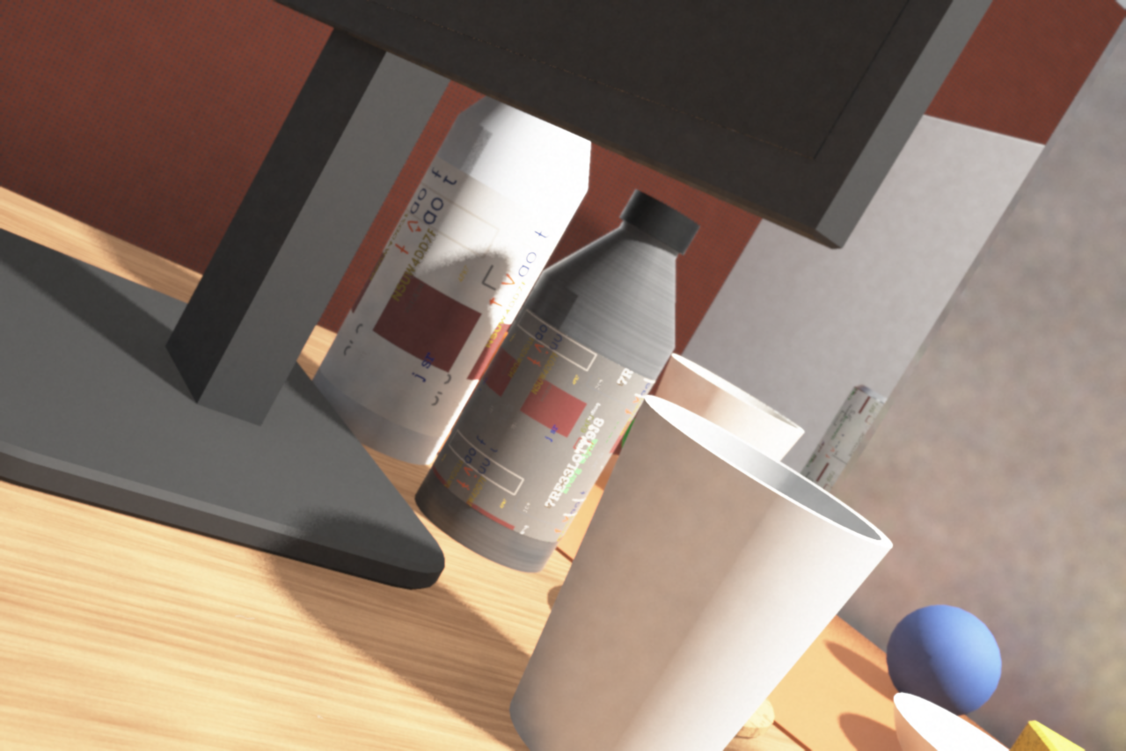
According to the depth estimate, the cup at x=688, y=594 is 0.280 m from the camera.
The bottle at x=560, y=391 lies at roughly 0.424 m from the camera.
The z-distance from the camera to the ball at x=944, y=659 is 0.554 m.
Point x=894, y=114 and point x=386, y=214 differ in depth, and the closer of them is point x=894, y=114.
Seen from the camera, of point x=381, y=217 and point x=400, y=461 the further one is point x=381, y=217.
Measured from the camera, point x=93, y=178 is 3.087 m away.
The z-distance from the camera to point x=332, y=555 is 0.338 m.
